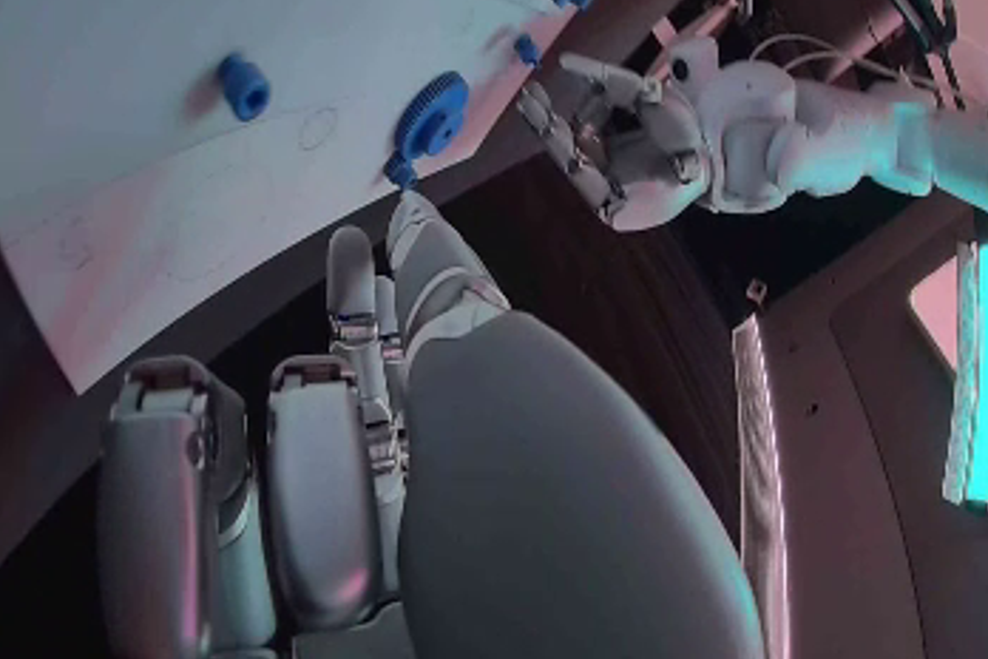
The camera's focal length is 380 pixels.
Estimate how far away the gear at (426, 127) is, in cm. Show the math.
Actual span: about 7.8 cm
Edge pixels: (390, 178), (463, 77)
Span in pixels = sqrt((463 - 390)^2 + (178 - 77)^2) = 125 px
Distance from the camera = focal length * actual span / span in pixels = 380 * 7.8 / 125 = 23.7 cm
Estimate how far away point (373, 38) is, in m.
0.146
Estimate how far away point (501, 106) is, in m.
0.360
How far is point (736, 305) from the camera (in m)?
2.469
